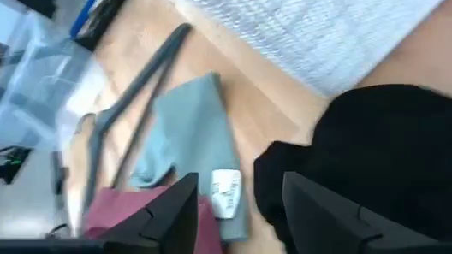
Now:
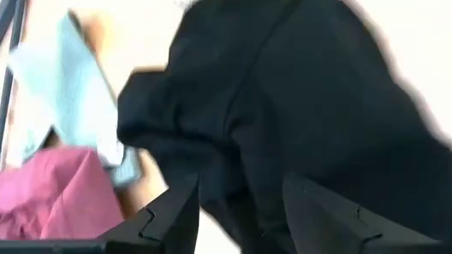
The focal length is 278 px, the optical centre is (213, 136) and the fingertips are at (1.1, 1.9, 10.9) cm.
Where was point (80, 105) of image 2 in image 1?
[203, 151]
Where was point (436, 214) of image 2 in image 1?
out of view
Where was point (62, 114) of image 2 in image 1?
[185, 155]
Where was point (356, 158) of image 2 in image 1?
out of view
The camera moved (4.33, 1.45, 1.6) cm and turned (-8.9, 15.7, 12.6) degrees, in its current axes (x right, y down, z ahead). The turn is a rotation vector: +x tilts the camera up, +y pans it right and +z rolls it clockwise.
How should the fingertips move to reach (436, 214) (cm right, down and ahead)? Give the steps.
Same point in image 1: out of view, so can't triangulate
Estimated depth ≈ 15.6 cm
Right of the camera ≈ 12.7 cm
Down from the camera ≈ 4.4 cm
Offset = (right, down, depth) - fingertips = (12.7, 4.4, 15.6) - (1.1, 1.9, 10.9) = (11.6, 2.5, 4.7) cm
Between the fingers? no
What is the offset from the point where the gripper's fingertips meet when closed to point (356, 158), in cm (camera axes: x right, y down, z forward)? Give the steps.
Same point in image 1: out of view, so can't triangulate
Estimated depth ≈ 16.3 cm
Right of the camera = (x - centre x) * depth / focal length = (356 - 213) * 16.3 / 278 = 8.4 cm
Down from the camera = (y - centre y) * depth / focal length = (158 - 136) * 16.3 / 278 = 1.3 cm
Offset = (right, down, depth) - fingertips = (8.4, 1.3, 16.3) - (1.1, 1.9, 10.9) = (7.3, -0.6, 5.4) cm
Between the fingers? no
